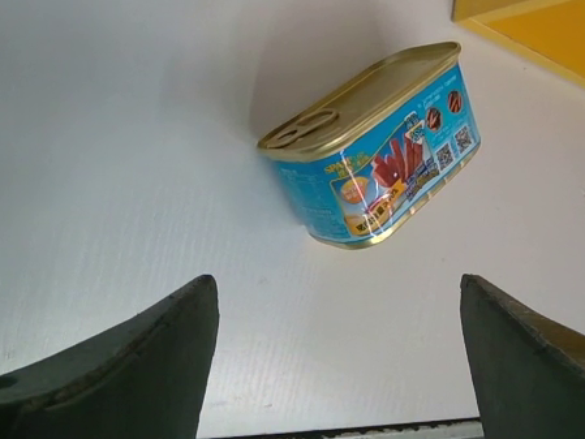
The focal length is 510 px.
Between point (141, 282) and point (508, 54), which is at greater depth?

point (508, 54)

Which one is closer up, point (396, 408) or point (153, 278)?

point (153, 278)

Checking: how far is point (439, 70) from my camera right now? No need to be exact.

21 cm

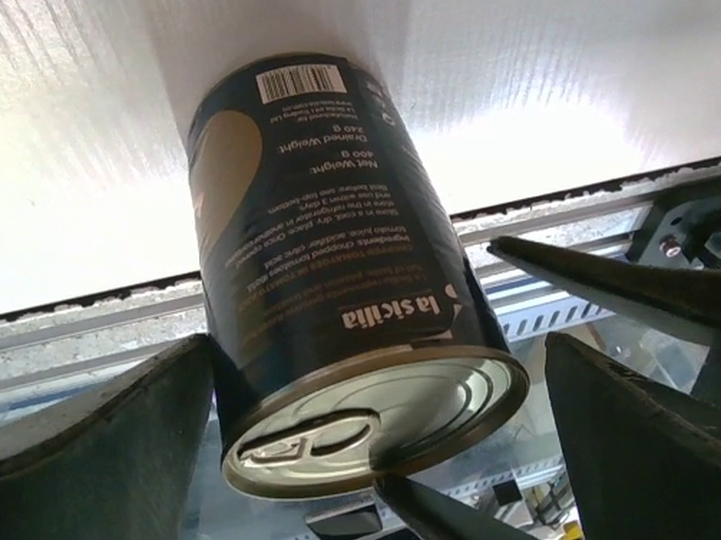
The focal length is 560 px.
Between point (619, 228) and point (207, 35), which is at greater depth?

point (619, 228)

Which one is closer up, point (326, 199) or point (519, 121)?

point (326, 199)

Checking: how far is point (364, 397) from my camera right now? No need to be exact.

12 cm

